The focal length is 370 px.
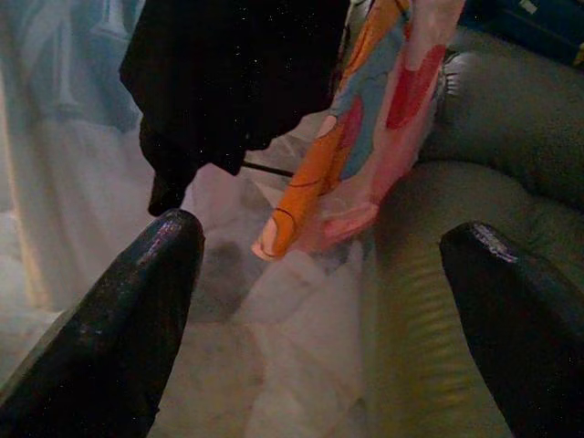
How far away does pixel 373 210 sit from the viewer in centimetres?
75.2

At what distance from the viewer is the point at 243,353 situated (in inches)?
31.37

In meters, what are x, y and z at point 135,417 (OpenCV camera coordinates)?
(-0.028, 0.036, 0.066)

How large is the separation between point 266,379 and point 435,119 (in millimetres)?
621

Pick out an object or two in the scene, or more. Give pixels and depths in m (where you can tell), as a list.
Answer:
- black garment [227,82]
- patterned cloth [365,137]: 0.507 m

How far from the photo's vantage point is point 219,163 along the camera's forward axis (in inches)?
21.57

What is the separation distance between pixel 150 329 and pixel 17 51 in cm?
46.4

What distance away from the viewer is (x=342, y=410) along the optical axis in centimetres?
78.5

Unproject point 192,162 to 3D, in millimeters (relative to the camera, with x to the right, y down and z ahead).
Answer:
(-126, -66, 464)

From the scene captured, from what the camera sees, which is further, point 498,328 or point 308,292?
point 308,292

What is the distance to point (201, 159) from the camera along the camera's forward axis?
48.4 cm

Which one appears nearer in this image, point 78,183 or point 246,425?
point 78,183

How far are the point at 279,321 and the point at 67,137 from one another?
1.885ft

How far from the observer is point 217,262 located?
2.962ft

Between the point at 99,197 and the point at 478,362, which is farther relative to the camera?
the point at 99,197

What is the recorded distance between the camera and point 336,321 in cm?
89.2

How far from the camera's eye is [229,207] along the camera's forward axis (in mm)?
1024

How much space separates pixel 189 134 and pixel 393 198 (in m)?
0.417
